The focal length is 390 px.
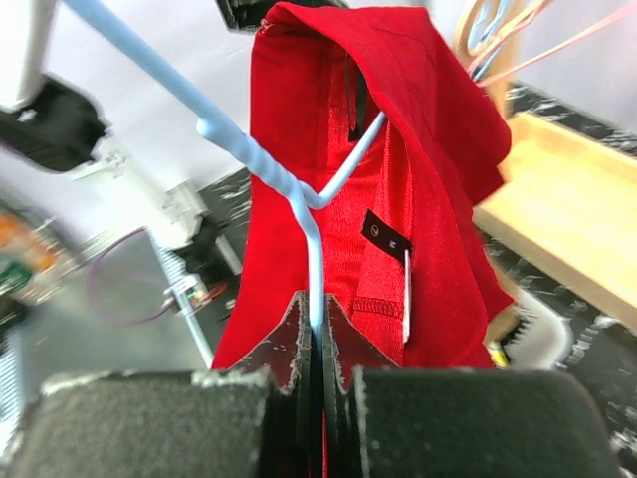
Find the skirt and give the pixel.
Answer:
(418, 150)

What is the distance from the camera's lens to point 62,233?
2.842 ft

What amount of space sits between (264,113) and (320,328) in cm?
15.5

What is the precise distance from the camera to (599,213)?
25.09 inches

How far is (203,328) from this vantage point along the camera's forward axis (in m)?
0.705

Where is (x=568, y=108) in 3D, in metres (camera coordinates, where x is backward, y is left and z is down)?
(-0.789, -0.504, -0.277)

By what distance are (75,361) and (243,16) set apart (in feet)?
2.383

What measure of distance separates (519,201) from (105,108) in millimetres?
801

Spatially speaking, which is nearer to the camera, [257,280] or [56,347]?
[257,280]

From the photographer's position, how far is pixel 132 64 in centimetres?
73.1

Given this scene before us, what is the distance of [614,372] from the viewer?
0.513 metres

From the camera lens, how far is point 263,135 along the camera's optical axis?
0.223m

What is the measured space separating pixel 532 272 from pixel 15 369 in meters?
0.970

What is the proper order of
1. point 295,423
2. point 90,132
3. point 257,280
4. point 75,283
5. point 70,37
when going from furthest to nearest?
point 75,283 → point 70,37 → point 90,132 → point 257,280 → point 295,423

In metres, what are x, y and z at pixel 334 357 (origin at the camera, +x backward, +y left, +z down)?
(-0.082, -0.003, 0.024)

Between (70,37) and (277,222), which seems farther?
(70,37)

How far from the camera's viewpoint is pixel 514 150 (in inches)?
29.67

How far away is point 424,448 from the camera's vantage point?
0.030 metres
